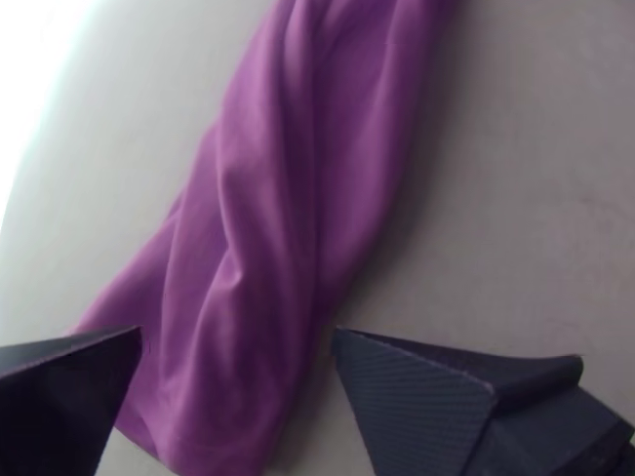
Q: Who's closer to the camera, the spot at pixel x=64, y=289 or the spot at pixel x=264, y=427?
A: The spot at pixel x=264, y=427.
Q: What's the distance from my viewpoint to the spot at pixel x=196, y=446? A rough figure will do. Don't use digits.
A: One hundred twenty-five millimetres.
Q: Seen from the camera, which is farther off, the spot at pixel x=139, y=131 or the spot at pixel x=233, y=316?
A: The spot at pixel x=139, y=131.
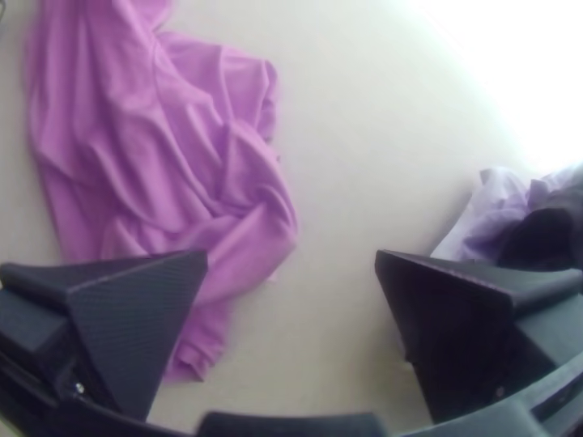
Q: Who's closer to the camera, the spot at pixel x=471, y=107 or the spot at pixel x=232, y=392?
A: The spot at pixel x=232, y=392.
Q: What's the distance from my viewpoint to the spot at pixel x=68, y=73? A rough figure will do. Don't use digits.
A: One hundred fifty-one millimetres.
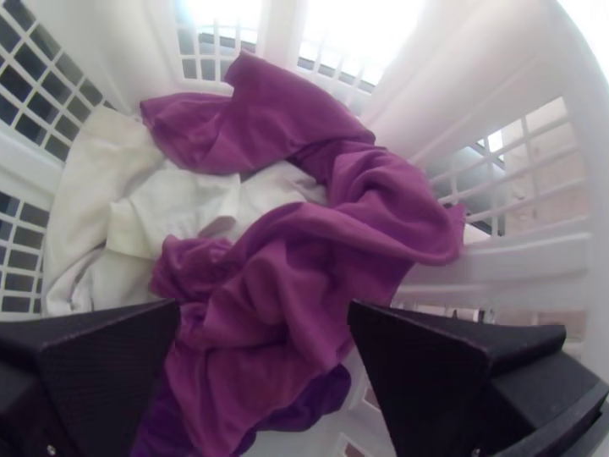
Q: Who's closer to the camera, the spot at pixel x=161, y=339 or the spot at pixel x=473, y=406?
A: The spot at pixel x=473, y=406.
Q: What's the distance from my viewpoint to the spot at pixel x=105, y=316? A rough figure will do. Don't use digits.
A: Fifty-nine millimetres.
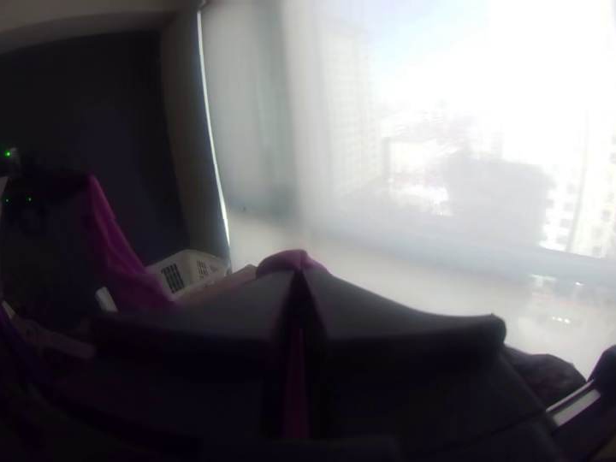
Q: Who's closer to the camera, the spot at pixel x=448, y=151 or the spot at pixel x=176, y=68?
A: The spot at pixel x=448, y=151.
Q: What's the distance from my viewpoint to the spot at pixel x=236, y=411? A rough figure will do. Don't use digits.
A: Thirty-three millimetres.
